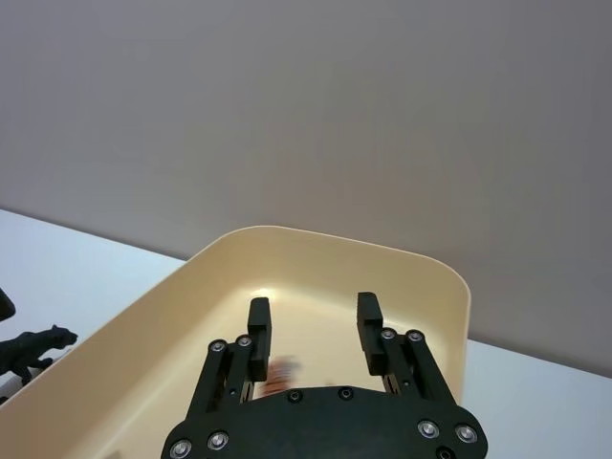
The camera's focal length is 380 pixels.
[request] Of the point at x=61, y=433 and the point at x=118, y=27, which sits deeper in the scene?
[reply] point at x=118, y=27
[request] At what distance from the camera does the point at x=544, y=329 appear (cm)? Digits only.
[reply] 33.0
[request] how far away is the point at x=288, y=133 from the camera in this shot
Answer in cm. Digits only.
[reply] 34.1
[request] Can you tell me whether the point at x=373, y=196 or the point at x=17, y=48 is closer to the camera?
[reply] point at x=373, y=196
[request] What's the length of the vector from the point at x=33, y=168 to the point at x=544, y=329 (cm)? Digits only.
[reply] 68.0
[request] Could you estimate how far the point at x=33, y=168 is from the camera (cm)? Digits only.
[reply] 55.6
